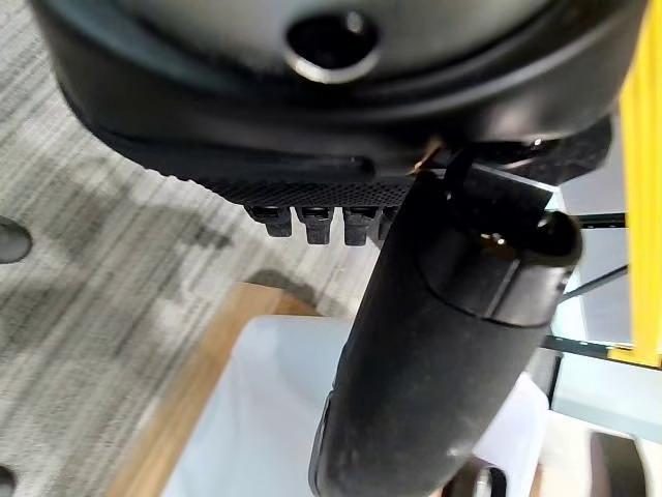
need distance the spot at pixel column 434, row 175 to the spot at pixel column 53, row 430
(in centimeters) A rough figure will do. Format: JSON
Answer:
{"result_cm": 62}
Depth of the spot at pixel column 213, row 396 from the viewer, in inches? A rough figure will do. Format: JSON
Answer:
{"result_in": 18}
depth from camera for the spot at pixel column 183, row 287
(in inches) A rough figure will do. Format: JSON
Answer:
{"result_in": 21}
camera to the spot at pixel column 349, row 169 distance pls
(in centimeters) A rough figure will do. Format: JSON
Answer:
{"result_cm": 6}
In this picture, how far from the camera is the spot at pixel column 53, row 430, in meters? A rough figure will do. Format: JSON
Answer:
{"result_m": 0.43}
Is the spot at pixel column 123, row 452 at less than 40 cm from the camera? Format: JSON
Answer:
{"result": false}
